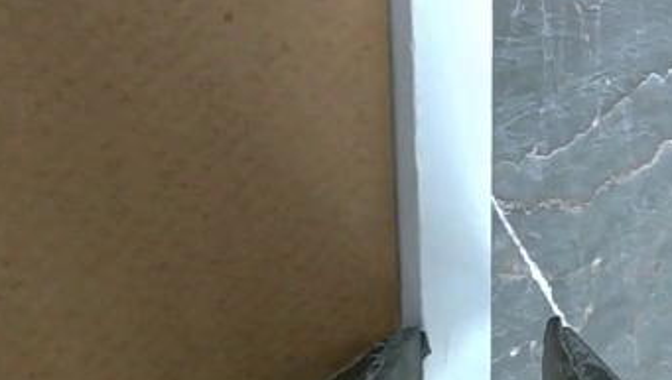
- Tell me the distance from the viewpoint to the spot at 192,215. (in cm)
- 12.2cm
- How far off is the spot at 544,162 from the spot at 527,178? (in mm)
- 7mm
